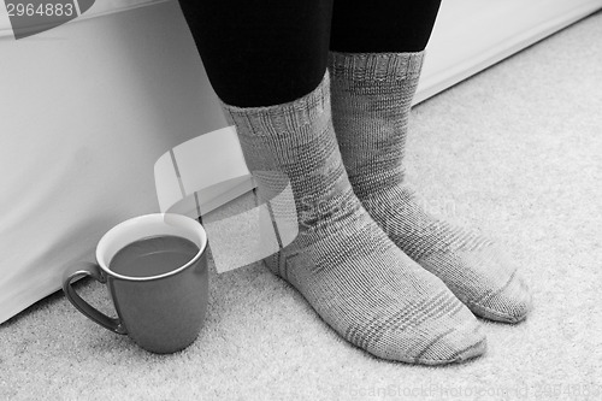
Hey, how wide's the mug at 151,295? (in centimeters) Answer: The mug at 151,295: about 10.4cm.
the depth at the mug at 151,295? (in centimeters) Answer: 80.5cm, roughly.
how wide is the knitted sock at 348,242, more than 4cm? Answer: Yep
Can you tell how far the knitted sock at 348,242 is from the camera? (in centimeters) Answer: Its depth is about 87.2cm.
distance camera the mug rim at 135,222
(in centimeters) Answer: Roughly 84.5cm from the viewpoint.
